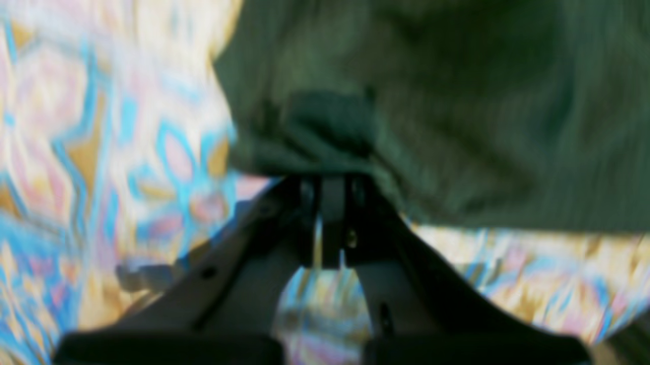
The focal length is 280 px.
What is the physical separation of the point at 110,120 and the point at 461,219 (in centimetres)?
14.6

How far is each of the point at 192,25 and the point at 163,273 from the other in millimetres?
101

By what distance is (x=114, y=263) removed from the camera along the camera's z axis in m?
0.120

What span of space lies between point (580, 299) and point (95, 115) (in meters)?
0.226

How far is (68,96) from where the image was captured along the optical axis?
9.8cm

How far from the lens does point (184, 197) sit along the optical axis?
11.0 centimetres

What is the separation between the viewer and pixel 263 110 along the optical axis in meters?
0.098

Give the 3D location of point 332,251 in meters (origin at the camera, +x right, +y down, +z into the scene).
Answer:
(0.001, 0.024, 0.099)

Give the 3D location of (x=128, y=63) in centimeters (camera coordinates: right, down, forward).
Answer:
(-7.0, -4.3, 9.6)

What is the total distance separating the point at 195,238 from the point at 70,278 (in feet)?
0.207

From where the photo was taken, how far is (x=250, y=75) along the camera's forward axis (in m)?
0.095

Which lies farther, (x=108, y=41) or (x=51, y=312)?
(x=51, y=312)

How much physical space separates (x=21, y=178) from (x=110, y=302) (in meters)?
0.064

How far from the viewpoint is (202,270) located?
0.063 meters

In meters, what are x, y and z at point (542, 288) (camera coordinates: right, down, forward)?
(0.103, 0.050, 0.132)

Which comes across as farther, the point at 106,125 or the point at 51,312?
the point at 51,312

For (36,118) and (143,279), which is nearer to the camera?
(36,118)

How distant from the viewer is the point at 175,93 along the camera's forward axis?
0.098 metres

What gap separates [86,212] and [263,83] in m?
0.091

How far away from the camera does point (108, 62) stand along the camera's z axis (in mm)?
95

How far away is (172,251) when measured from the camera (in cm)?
11.8
